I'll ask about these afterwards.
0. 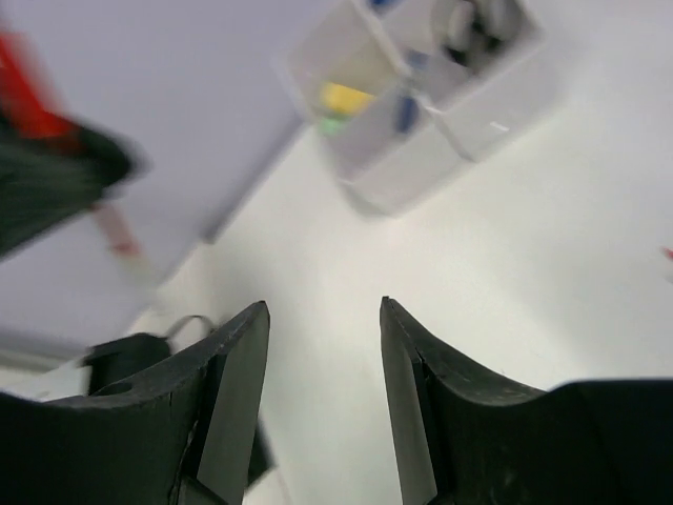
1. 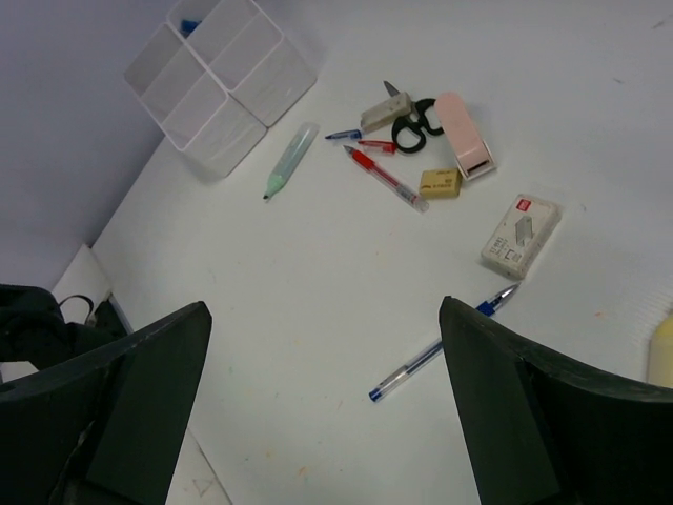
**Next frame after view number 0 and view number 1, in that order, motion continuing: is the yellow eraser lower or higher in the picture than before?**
Lower

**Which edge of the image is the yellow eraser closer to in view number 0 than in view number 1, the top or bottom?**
Top

